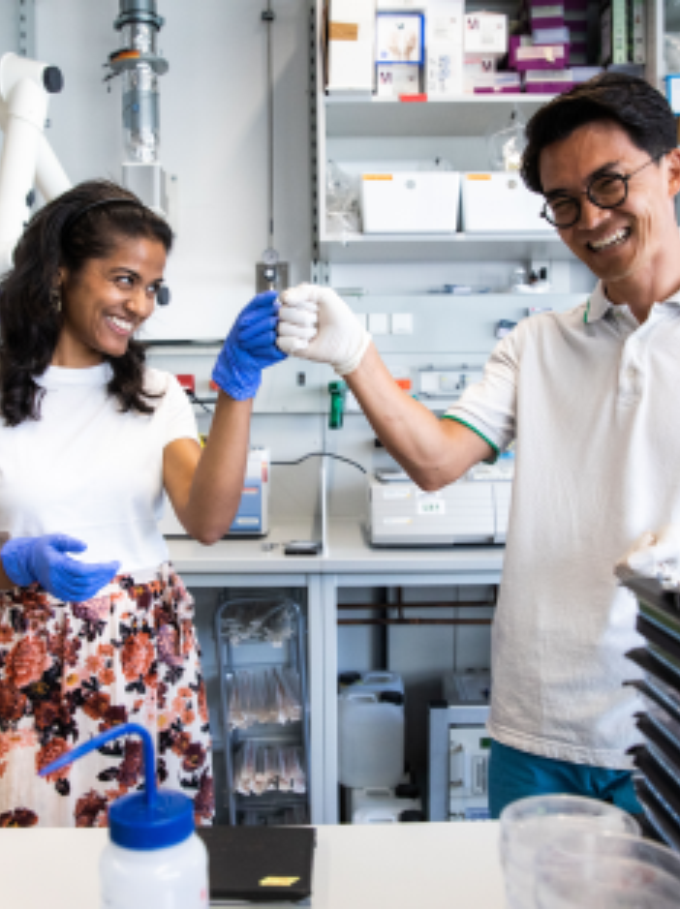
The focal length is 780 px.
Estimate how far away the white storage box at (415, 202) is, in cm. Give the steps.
Edges: (360, 202), (458, 202)
Real span ~ 28.0 cm
Apparent span = 458 - 360 = 98 px
Depth = focal length * real span / apparent span = 780 * 28.0 / 98 = 222.9 cm
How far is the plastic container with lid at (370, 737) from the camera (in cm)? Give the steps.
Edges: (390, 673), (390, 788)
Real span ~ 33.7 cm
Apparent span = 788 - 673 = 115 px
Depth = focal length * real span / apparent span = 780 * 33.7 / 115 = 228.6 cm
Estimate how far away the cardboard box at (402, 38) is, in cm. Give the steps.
Edges: (399, 11), (399, 63)
Real span ~ 14.4 cm
Apparent span = 63 - 11 = 52 px
Depth = focal length * real span / apparent span = 780 * 14.4 / 52 = 216.0 cm
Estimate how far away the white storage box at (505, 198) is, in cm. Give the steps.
Edges: (460, 202), (542, 202)
Real span ~ 23.4 cm
Apparent span = 542 - 460 = 82 px
Depth = focal length * real span / apparent span = 780 * 23.4 / 82 = 222.6 cm
